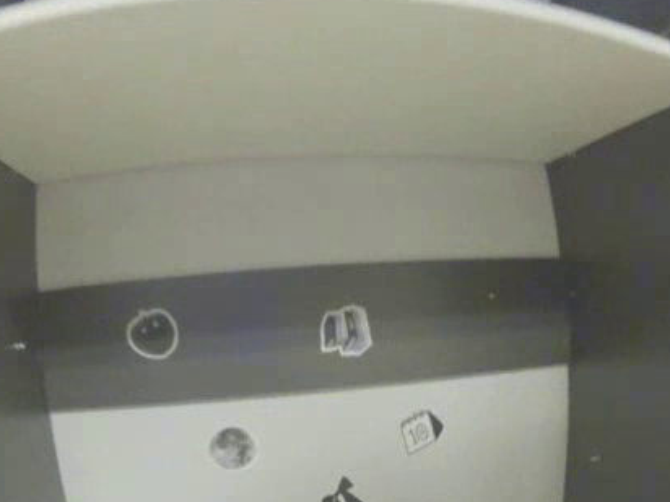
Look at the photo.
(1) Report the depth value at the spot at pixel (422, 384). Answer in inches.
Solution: 18.9 in
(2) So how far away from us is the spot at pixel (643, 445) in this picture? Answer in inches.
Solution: 14.7 in
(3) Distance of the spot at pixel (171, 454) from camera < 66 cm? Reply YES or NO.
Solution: YES
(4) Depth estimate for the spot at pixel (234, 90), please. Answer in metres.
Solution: 0.337 m
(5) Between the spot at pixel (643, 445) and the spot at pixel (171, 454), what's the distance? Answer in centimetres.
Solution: 43.2 cm
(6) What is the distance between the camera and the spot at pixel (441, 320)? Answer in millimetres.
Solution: 496 mm
